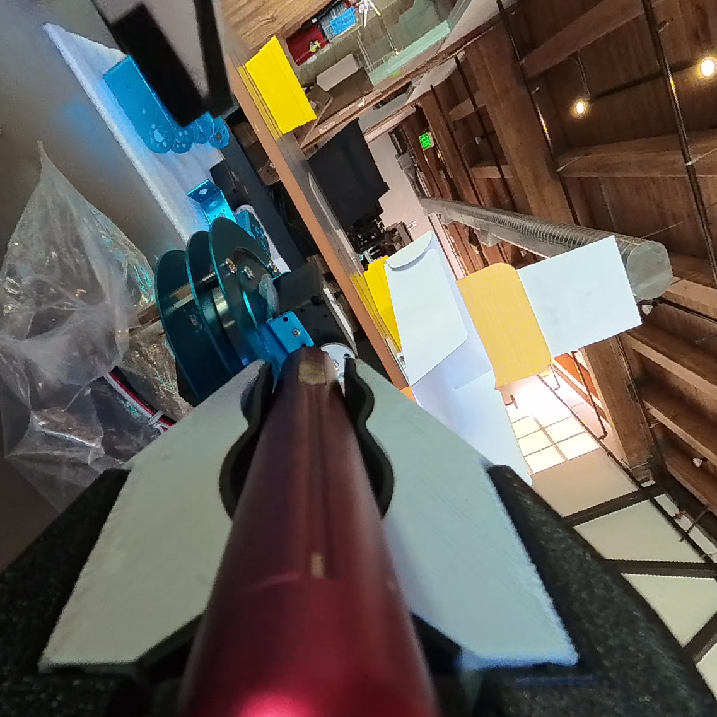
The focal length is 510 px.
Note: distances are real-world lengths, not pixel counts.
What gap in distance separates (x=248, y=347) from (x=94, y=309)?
0.066 metres

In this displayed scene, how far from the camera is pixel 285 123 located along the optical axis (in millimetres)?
1472

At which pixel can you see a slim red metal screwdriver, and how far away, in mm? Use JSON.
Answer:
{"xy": [298, 565], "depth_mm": 54}

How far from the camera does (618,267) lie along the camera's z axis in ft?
4.244

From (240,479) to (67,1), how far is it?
483 millimetres

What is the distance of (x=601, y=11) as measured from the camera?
466.0cm

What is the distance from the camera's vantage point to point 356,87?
15.322 ft

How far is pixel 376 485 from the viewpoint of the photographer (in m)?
0.095

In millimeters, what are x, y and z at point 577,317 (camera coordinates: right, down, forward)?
(553, -91, 1387)

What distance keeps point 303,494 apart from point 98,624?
0.032 metres

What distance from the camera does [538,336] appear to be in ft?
4.664

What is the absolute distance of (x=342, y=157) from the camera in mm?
2273

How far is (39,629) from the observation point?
0.059 m

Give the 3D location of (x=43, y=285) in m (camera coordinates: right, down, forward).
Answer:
(-0.127, -0.028, 0.197)
